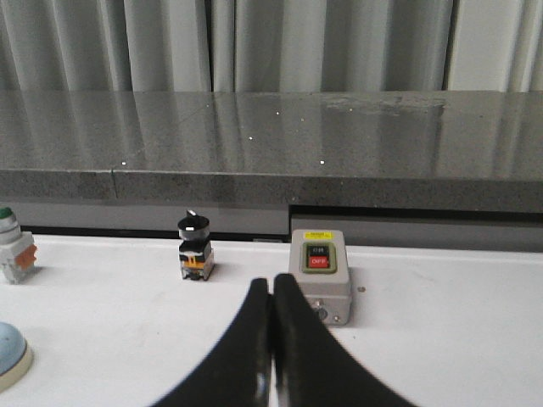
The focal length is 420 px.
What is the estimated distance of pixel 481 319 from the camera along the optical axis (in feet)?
1.316

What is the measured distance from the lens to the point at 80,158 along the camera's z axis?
574mm

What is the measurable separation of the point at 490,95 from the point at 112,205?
2.825ft

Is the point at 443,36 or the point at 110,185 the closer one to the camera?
the point at 110,185

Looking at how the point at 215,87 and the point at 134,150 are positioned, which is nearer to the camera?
the point at 134,150

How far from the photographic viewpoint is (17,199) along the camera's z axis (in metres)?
0.564

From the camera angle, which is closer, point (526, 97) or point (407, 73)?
point (526, 97)

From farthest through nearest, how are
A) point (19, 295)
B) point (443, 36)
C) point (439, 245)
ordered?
point (443, 36) > point (439, 245) > point (19, 295)

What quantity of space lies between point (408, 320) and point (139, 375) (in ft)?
0.811

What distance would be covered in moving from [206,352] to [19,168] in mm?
358

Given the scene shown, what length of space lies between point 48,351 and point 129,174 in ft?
0.727

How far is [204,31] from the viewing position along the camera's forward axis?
1045mm

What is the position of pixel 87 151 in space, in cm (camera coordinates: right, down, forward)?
(-26.2, -6.1, 60.8)

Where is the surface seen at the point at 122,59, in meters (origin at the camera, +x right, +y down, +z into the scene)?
(-0.386, -0.353, 1.110)

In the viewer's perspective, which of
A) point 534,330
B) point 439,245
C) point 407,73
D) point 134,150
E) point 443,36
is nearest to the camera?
point 534,330

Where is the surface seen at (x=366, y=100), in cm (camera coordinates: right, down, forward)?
(22.1, -21.0, 94.2)

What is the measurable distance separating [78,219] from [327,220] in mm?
336

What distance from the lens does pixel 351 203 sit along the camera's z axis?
1.642 feet

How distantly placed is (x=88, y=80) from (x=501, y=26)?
3.456 ft

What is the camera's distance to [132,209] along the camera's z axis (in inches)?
21.87

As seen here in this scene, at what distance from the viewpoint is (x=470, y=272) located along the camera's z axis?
474mm

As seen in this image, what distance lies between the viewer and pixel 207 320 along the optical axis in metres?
0.408

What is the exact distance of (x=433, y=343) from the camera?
373mm
